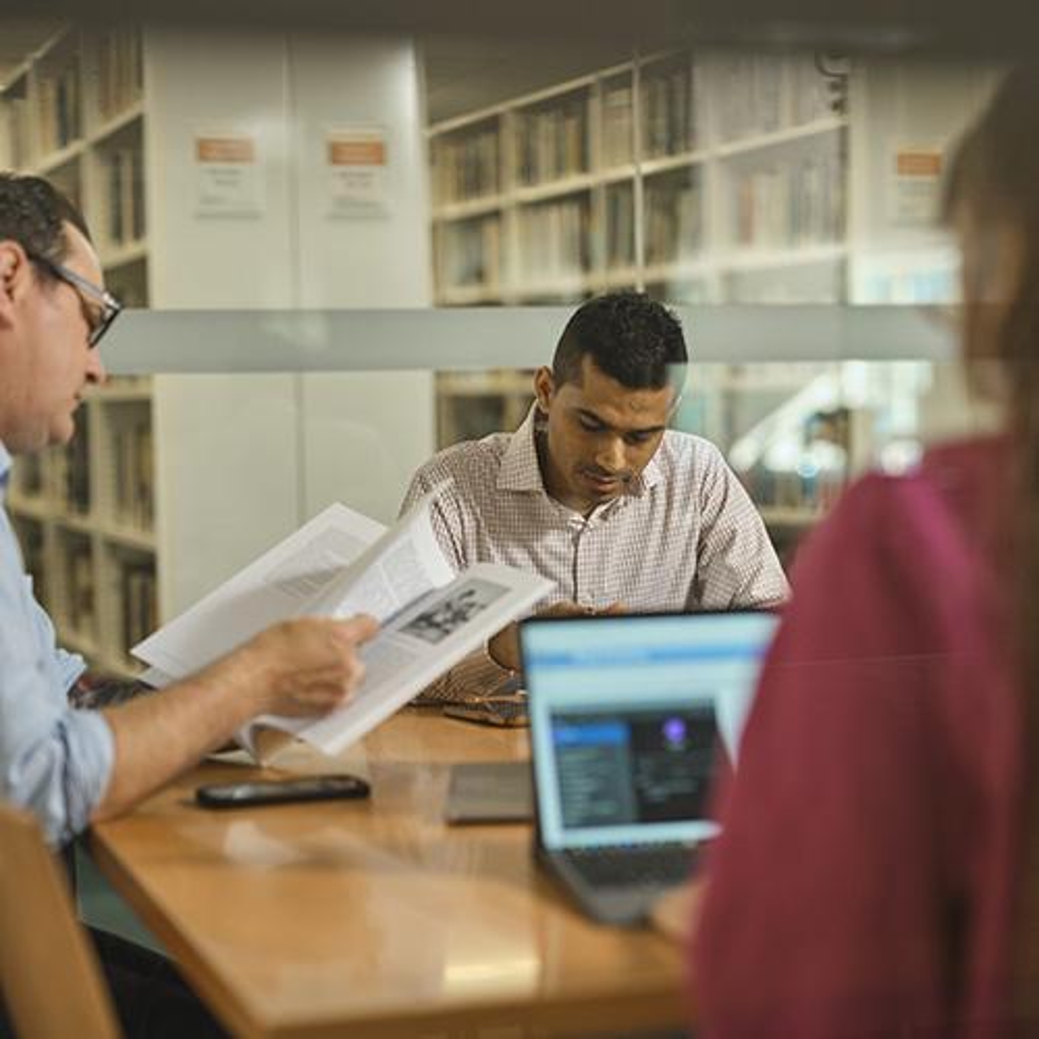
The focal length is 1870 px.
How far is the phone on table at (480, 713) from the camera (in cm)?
228.1
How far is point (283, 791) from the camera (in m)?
1.869
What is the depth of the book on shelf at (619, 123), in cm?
372.3
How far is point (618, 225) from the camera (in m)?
3.938
